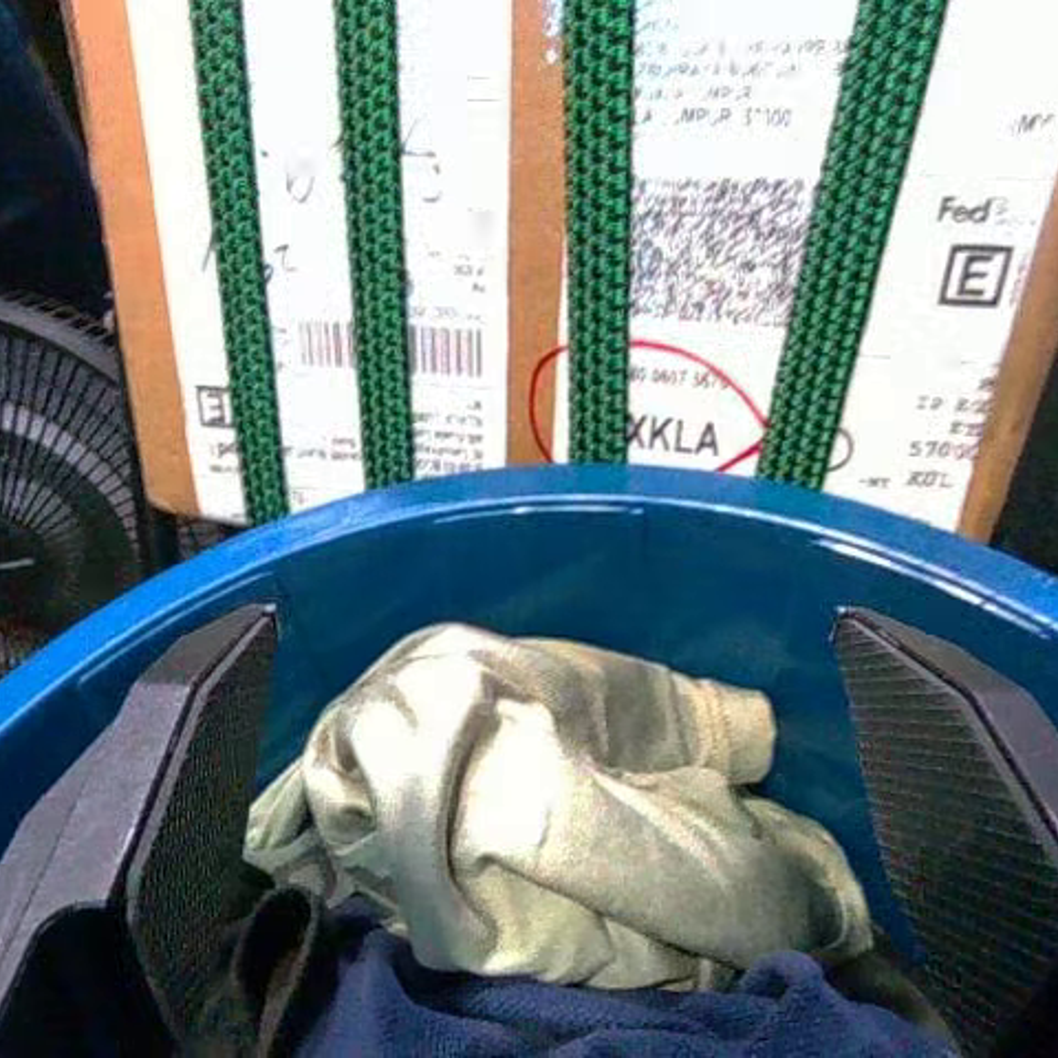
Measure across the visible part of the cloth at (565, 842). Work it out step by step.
Actual size: about 7.7 cm
Edges: (544, 978), (596, 648)
Size in the image = sqrt((596 - 544)^2 + (978 - 648)^2) = 334 px
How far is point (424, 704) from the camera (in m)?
0.190
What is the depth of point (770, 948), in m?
0.191
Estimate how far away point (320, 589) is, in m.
0.220
